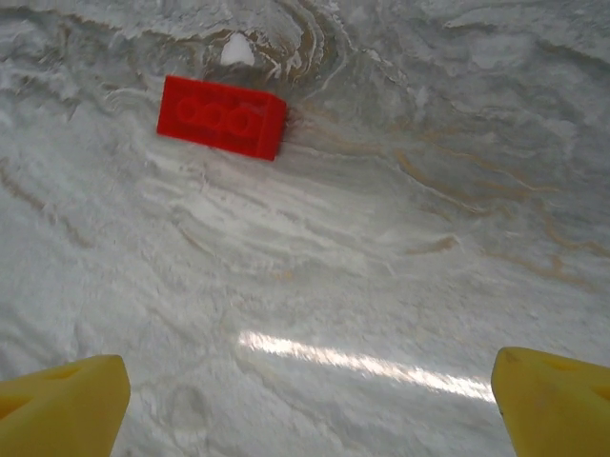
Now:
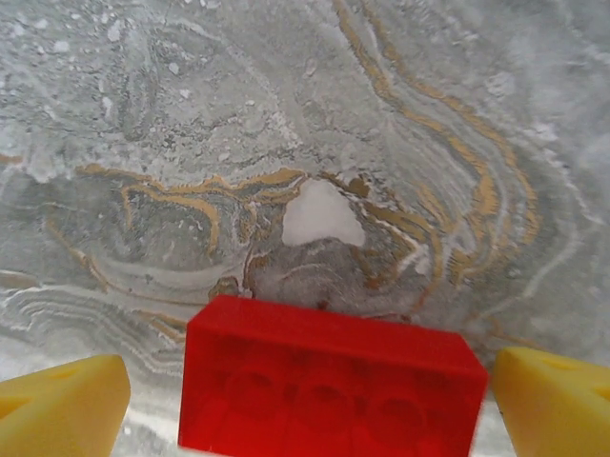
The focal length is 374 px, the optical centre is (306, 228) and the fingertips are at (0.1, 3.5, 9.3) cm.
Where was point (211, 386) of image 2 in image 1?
[172, 105]
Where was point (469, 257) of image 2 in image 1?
[298, 69]
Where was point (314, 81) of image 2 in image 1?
out of view
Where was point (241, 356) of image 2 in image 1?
[184, 92]
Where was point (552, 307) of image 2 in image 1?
[334, 95]
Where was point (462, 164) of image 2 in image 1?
[297, 23]
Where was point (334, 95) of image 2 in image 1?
out of view
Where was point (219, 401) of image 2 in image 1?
[174, 114]
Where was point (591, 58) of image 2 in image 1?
out of view
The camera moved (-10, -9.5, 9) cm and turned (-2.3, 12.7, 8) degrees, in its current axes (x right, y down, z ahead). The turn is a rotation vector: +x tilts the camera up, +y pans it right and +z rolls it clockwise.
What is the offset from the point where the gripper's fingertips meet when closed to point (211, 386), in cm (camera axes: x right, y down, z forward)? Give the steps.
Same point in image 1: (172, 105)
Lens distortion: small
Corrected for the turn = (172, 105) rotated by (2.3, -12.7, -8) degrees = (46, 101)
Parallax in y = 101 - 386 = -285 px
Pixels from centre = 101 - 228 = -127 px
Depth = (focal length × move down - pixels from centre × move ahead) / parallax = (374 × (-9.5) - (-127) × 9) / (-285) = (-3553 - (-1143)) / (-285) = -2410 / (-285) = 8.5 cm
Right of the camera = (x - centre x) × depth / focal length = (211 - 306) × 8.5 / 374 = -2.2 cm
Down from the camera = (y - centre y) × depth / focal length = (386 - 228) × 8.5 / 374 = 3.6 cm
Offset = (right, down, depth) - fingertips = (-2.2, 3.6, 8.5) - (0.1, 3.5, 9.3) = (-2.3, 0.1, -0.8) cm
Would closing now pinch that exact spot? maybe
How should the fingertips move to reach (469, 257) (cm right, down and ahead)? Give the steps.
Same point in image 1: (298, 69)
Lens distortion: small
Corrected for the turn = (298, 69) rotated by (2.3, -12.7, -8) degrees = (188, 53)
Parallax in x = 188 - 469 = -281 px
Pixels from centre = 188 - 306 = -118 px
Depth = (focal length × move right - pixels from centre × move ahead) / parallax = (374 × (-10) - (-118) × 9) / (-281) = (-3740 - (-1062)) / (-281) = -2678 / (-281) = 9.5 cm
Right of the camera = (x - centre x) × depth / focal length = (469 - 306) × 9.5 / 374 = 4.1 cm
Down from the camera = (y - centre y) × depth / focal length = (257 - 228) × 9.5 / 374 = 0.7 cm
Offset = (right, down, depth) - fingertips = (4.1, 0.7, 9.5) - (0.1, 3.5, 9.3) = (4.0, -2.8, 0.2) cm
Would closing now pinch that exact spot? no
